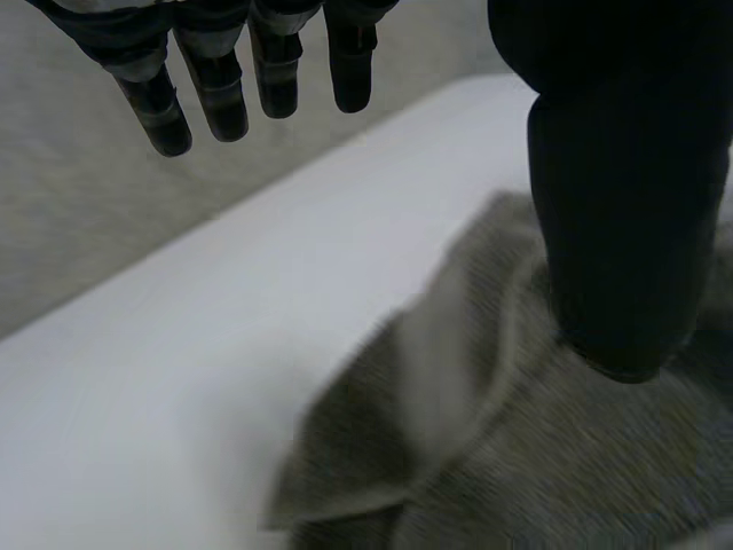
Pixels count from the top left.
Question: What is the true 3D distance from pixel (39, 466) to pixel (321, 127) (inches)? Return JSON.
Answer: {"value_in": 23.9}

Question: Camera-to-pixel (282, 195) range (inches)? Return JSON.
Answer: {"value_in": 27.0}

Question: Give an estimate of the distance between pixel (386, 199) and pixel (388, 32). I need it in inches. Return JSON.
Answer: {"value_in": 16.5}

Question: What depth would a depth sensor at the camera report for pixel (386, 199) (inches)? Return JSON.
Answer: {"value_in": 22.3}

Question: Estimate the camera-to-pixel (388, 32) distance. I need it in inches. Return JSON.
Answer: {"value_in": 31.7}

